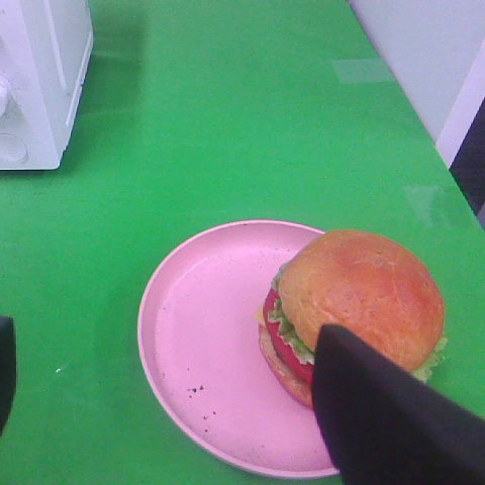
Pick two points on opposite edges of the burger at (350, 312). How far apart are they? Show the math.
True span ≈ 12.3 cm
Opposite edges: (258, 333), (440, 292)
Span in pixels = sqrt((440 - 258)^2 + (333 - 292)^2) = 187 px
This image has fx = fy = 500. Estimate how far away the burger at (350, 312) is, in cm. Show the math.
Depth = focal length * true span / span in pixels = 500 * 12.3 / 187 = 32.9 cm
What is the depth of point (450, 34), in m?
0.550
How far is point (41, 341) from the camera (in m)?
0.405
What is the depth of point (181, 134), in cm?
57.8
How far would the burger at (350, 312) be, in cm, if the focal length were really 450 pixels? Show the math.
Depth = focal length * true span / span in pixels = 450 * 12.3 / 187 = 29.6 cm
